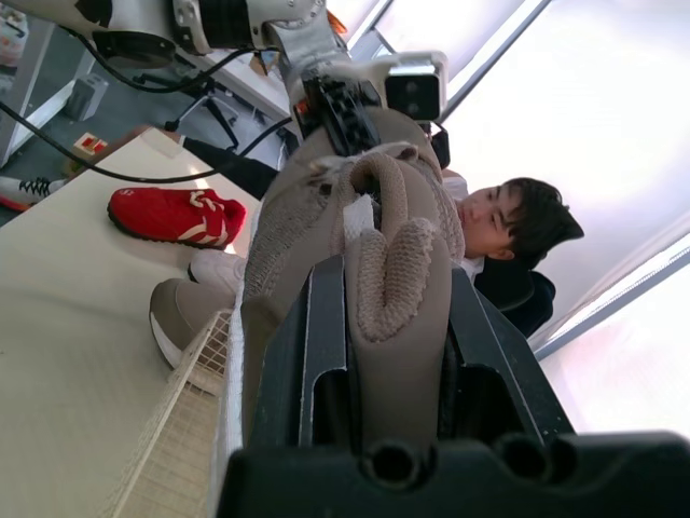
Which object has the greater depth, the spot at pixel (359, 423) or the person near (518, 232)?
the person near (518, 232)
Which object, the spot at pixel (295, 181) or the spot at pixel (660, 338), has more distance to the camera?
the spot at pixel (660, 338)
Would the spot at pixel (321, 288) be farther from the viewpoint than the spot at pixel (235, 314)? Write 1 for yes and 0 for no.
0
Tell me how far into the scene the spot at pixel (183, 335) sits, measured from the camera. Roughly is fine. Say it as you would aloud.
three hundred eighty-four millimetres
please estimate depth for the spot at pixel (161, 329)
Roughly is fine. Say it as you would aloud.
three hundred eighty-six millimetres
